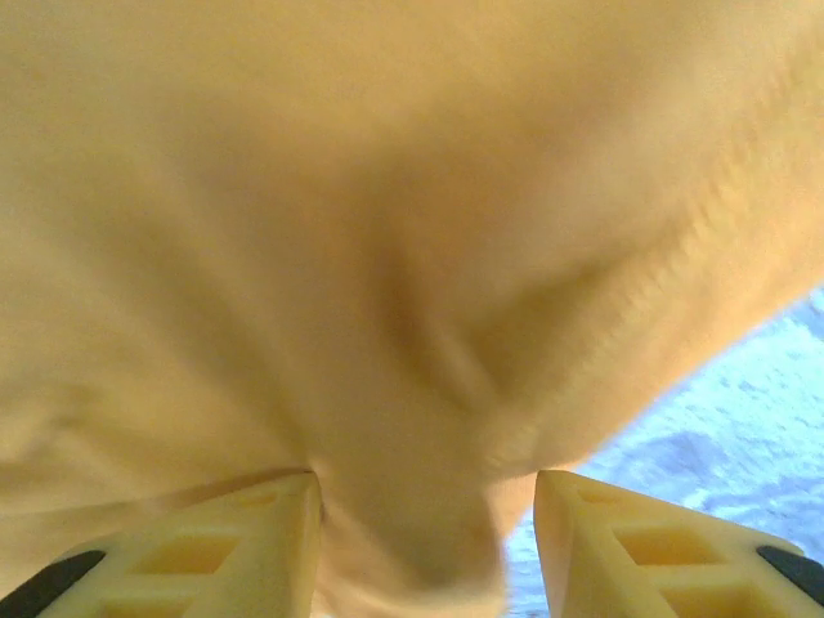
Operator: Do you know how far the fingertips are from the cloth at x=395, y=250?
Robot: 4.6 cm.
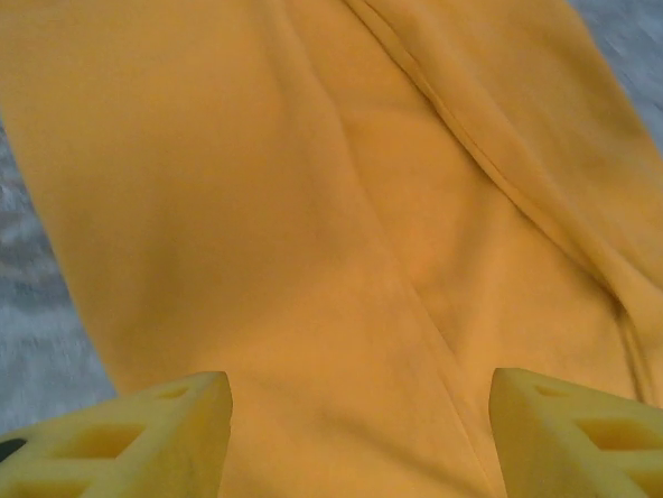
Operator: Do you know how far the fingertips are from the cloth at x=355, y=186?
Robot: 11.1 cm.
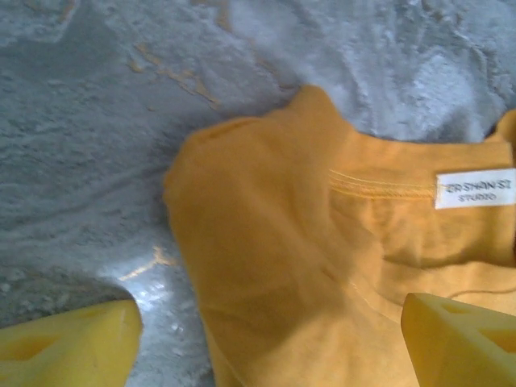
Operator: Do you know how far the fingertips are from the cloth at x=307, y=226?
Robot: 2.9 cm.
